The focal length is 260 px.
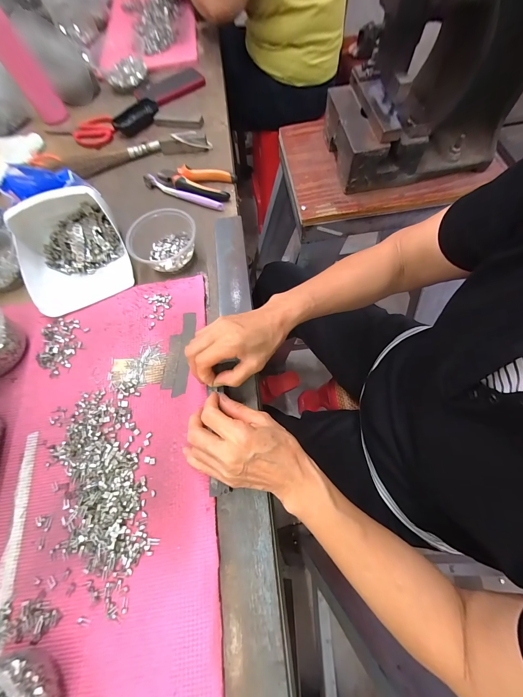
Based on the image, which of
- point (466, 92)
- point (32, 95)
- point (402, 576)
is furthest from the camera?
point (32, 95)

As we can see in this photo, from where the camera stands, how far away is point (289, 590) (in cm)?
79.9

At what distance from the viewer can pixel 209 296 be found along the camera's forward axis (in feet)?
1.34

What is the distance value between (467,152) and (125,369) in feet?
2.31

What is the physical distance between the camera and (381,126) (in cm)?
45.0

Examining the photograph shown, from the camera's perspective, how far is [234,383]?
0.987 feet

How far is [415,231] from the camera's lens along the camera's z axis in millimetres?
328

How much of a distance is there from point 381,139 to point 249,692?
0.73 metres

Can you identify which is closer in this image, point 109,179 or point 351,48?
point 109,179

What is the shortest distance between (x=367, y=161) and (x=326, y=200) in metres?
0.09

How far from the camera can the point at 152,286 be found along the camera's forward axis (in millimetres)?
409

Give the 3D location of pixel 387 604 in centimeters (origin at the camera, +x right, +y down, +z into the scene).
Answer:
(11.2, 22.9, 23.7)

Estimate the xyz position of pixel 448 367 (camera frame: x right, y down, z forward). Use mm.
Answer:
(177, 18, 249)

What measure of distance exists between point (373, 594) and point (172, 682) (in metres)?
0.20

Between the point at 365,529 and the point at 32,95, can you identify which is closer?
the point at 365,529

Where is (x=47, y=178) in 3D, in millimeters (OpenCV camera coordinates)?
(-374, -296, 447)

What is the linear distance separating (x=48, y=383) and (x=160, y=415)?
0.17 m

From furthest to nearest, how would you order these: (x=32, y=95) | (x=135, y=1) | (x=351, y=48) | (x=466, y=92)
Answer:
(x=351, y=48) > (x=135, y=1) > (x=32, y=95) > (x=466, y=92)

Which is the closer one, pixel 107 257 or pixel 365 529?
pixel 365 529

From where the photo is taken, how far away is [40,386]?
0.36 m

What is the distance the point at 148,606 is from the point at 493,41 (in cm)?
83.5

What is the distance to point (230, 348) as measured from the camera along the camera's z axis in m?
0.27

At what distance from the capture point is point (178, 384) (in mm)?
348
